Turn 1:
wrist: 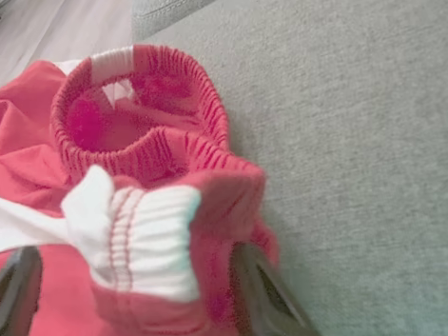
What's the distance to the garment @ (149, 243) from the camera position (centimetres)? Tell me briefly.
Around 8.7 cm.

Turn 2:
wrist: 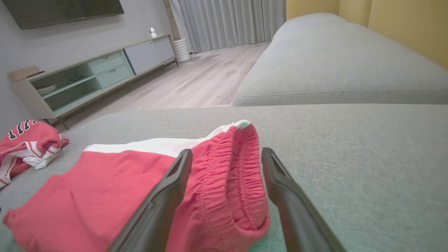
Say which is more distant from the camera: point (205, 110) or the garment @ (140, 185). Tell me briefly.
Point (205, 110) is further away.

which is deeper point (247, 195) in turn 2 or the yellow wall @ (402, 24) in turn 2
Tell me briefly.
The yellow wall @ (402, 24) in turn 2 is further.

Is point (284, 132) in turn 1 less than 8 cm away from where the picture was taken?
No.

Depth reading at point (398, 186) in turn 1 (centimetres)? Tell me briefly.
Approximately 14.4 cm.

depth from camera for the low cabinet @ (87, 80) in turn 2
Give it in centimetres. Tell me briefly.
Estimated at 178.8 cm.

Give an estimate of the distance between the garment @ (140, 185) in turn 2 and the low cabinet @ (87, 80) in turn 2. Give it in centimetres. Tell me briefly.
About 220.8 cm.

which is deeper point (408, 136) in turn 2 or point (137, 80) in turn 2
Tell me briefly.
Point (137, 80) in turn 2 sits farther back.

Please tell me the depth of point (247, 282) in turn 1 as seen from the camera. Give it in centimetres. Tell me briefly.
Somewhere near 9.3 cm.

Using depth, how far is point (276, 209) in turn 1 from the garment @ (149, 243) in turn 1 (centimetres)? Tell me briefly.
Roughly 7.7 cm in a straight line.

